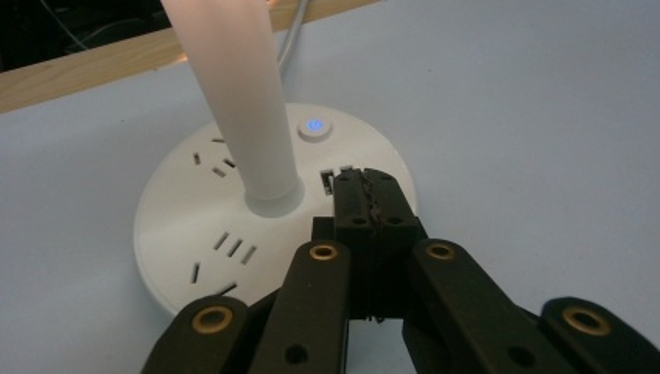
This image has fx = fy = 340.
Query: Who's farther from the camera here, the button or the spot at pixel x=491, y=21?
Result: the spot at pixel x=491, y=21
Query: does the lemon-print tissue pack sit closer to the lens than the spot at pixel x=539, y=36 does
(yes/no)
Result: The camera can't see the lemon-print tissue pack from here.
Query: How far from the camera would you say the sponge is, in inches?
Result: This photo doesn't show any sponge.
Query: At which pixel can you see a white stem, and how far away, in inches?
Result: x=240, y=100, 3.6 inches
